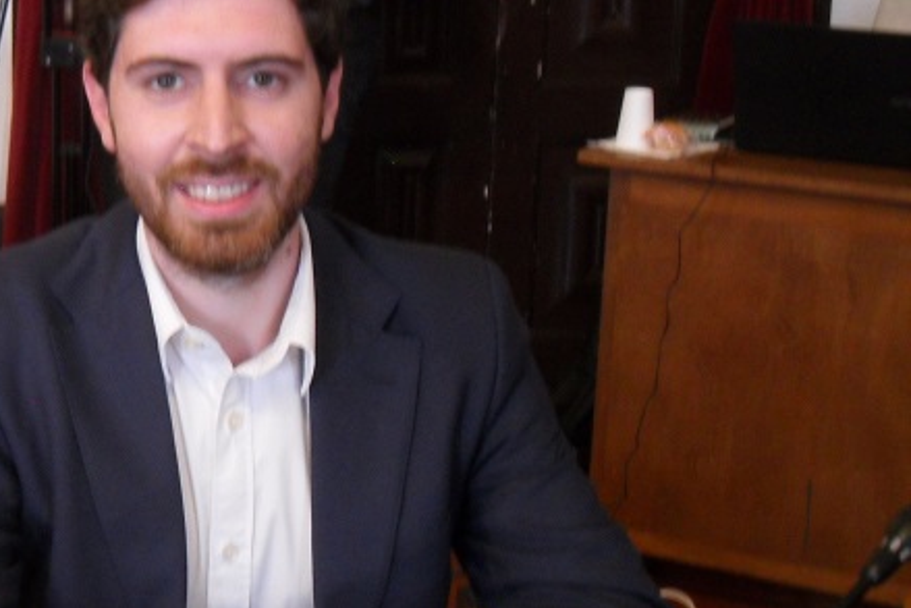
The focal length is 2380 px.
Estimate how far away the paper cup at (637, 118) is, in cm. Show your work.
Edges: (643, 86), (630, 151)
Physical size ~ 11.1 cm
Size in the image = sqrt((643 - 630)**2 + (151 - 86)**2) = 66 px
Depth = focal length * physical size / size in the image = 2380 * 11.1 / 66 = 400.3 cm
